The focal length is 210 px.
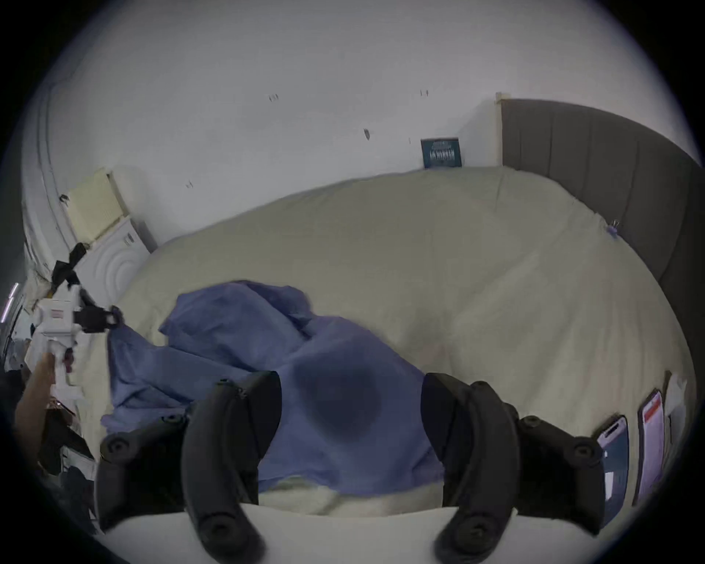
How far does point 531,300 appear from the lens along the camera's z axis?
0.20 m

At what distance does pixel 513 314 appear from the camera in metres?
0.20

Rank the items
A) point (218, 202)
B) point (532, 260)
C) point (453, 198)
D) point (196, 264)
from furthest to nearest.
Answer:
point (218, 202) → point (196, 264) → point (453, 198) → point (532, 260)

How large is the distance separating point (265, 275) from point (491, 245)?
40.7cm

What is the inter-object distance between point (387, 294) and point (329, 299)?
0.08 meters

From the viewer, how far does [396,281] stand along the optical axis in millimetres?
289

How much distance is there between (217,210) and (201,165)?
27.6 centimetres

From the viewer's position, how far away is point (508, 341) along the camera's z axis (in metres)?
0.18

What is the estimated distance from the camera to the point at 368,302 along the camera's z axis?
0.897ft

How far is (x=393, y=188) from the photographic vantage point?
0.61 metres

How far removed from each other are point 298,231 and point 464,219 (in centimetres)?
38.4

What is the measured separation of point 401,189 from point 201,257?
684mm

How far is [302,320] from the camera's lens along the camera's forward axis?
0.27m

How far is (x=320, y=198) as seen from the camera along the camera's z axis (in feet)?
2.32

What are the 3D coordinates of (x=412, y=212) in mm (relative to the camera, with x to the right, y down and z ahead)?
(134, -157, 440)

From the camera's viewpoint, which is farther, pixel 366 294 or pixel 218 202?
pixel 218 202

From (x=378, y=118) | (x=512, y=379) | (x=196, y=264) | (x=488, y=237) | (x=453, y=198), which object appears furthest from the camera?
(x=378, y=118)

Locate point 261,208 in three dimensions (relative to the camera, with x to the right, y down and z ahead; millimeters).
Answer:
(-416, -339, 854)

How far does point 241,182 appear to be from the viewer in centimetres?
85.8

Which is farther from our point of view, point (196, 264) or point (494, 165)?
point (494, 165)

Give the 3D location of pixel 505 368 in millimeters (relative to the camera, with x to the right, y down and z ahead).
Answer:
(153, 86, 161)

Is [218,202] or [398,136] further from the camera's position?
[218,202]

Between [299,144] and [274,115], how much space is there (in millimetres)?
180
